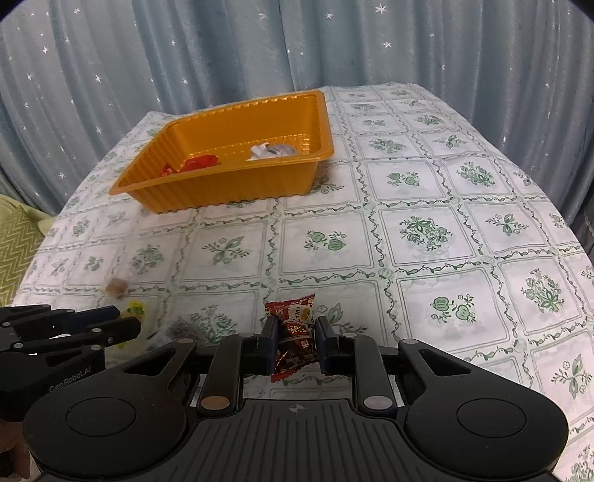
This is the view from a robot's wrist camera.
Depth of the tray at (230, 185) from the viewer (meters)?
Roughly 0.29 meters from the viewpoint.
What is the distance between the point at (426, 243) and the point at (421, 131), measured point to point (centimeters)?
I get 25 centimeters.
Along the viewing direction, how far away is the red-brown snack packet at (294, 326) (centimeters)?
Estimated at 14 centimeters.
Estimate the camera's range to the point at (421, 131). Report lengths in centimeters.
The depth is 38 centimeters.
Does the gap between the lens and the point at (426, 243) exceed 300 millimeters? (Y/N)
N
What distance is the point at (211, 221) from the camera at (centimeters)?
Estimated at 31 centimeters.
